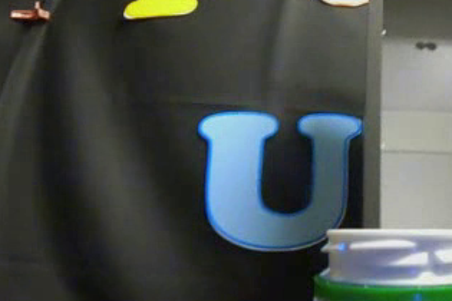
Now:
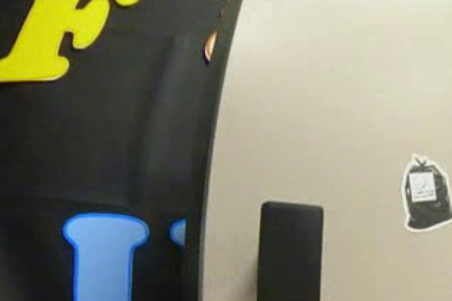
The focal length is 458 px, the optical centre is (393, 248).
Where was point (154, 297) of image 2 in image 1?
[280, 182]
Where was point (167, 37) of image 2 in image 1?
out of view
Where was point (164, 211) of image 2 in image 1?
[293, 108]
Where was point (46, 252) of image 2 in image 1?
[179, 153]
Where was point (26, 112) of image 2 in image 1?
[157, 41]
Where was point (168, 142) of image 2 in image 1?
[293, 57]
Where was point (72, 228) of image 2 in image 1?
[207, 125]
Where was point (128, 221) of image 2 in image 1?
[261, 117]
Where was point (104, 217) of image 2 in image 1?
[238, 115]
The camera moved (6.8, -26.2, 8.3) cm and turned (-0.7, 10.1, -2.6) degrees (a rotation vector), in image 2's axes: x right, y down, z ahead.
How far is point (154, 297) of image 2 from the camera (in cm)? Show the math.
Match in image 1: (280, 182)
Lens distortion: too large to triangulate
Depth by eye: about 71.8 cm
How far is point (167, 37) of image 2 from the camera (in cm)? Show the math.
Match in image 1: out of view, so can't triangulate
Depth by eye: about 73.9 cm
